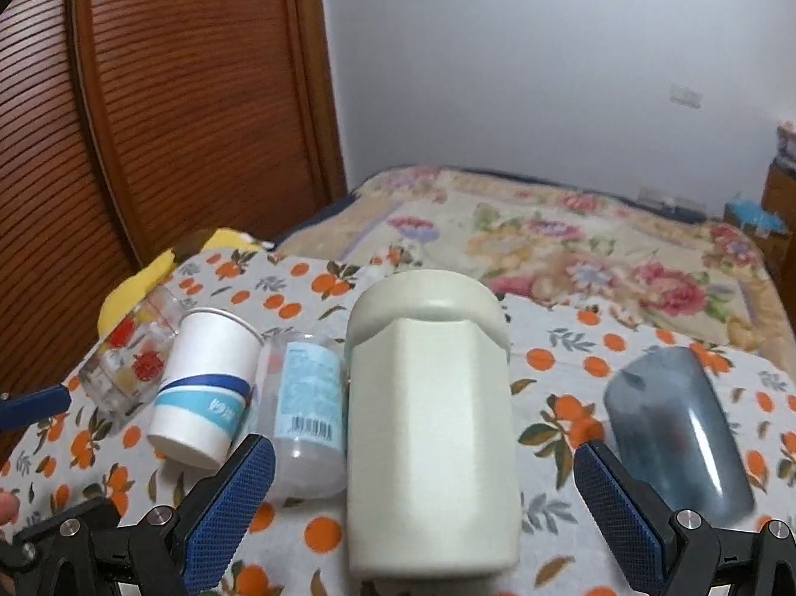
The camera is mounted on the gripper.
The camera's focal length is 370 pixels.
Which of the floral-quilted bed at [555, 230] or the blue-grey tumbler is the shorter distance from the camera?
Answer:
blue-grey tumbler
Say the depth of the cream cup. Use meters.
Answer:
0.131
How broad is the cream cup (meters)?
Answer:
0.071
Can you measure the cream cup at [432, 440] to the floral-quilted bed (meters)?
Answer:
0.941
